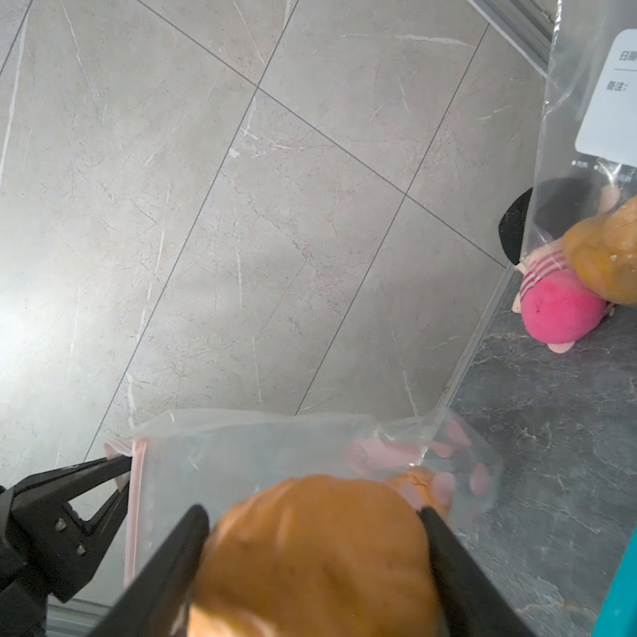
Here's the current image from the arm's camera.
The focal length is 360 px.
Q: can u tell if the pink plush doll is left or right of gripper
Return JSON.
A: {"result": "right"}
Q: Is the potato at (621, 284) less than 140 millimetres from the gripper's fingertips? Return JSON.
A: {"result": false}
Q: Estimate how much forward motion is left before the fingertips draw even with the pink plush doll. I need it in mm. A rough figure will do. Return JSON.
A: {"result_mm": 266}
